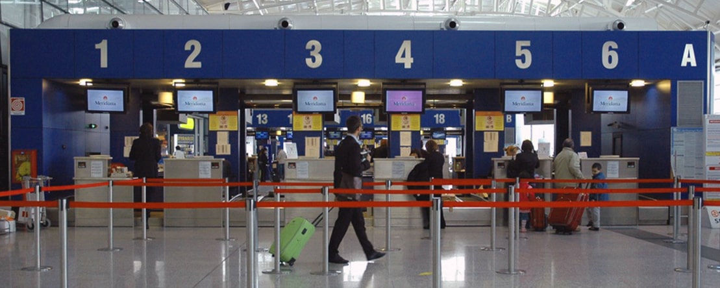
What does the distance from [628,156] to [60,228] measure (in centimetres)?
1107

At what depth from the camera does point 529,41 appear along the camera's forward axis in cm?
1148

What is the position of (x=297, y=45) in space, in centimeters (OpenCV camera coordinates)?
(-114, -181, 1146)

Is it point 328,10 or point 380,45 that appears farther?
point 328,10

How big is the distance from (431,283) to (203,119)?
1047 inches

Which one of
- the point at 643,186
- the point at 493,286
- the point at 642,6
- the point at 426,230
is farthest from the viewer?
the point at 642,6

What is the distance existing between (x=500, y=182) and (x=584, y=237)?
224cm

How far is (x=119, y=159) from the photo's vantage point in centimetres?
1428

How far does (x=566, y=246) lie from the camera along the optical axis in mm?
8703

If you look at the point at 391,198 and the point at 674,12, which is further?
the point at 674,12

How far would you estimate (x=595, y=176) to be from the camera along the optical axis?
35.4 feet

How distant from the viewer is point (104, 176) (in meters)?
11.2

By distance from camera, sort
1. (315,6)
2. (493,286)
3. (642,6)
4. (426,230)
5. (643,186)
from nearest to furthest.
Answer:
(493,286) → (426,230) → (643,186) → (642,6) → (315,6)

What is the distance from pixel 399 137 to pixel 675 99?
210 inches

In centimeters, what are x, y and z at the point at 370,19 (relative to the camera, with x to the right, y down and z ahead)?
(20, -242, 1212)

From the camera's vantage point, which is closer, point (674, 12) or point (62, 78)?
point (62, 78)

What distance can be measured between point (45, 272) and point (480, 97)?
917 centimetres

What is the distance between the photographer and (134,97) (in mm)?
14062

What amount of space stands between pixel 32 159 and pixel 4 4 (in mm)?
3872

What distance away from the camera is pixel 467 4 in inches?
1458

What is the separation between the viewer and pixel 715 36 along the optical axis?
25.5 m

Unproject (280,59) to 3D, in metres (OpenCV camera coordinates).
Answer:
(-1.45, -1.55, 11.45)

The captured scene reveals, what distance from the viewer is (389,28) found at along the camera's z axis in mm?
12078
